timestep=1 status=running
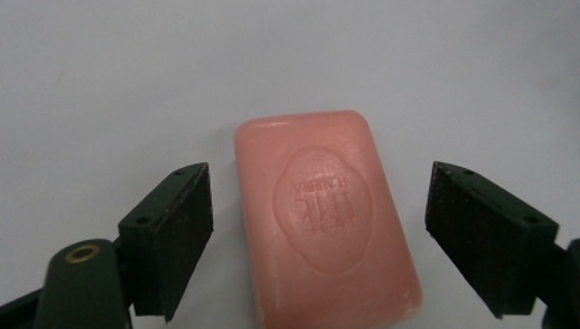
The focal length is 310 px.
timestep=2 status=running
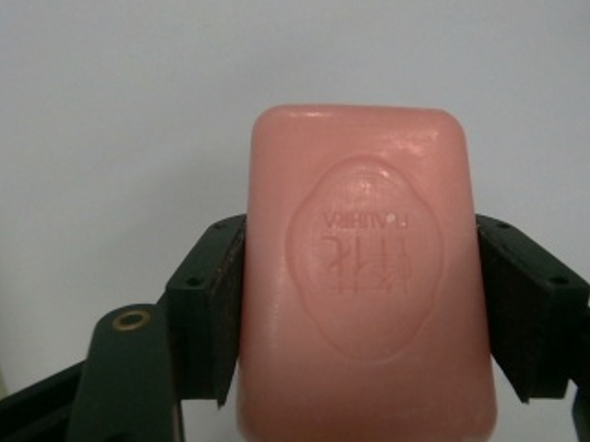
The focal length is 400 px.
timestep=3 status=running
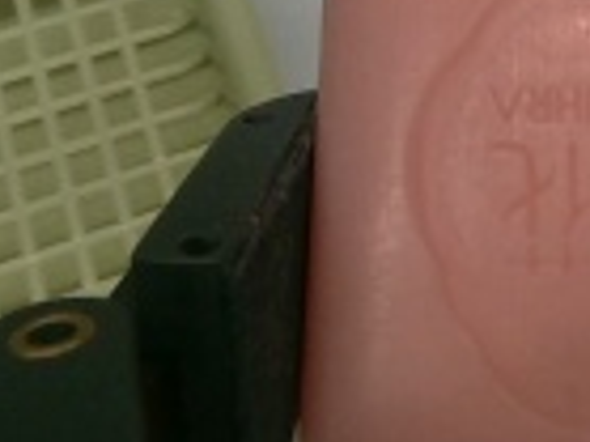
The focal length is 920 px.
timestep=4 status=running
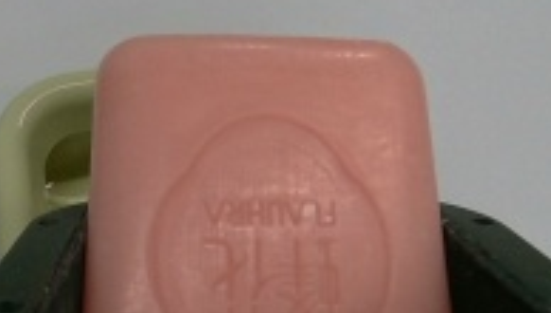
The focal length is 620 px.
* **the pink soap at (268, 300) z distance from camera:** 8 centimeters
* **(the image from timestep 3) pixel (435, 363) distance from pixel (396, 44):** 3 centimeters
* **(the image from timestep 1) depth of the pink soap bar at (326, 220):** 10 centimeters
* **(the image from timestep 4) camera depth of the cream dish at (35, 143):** 14 centimeters
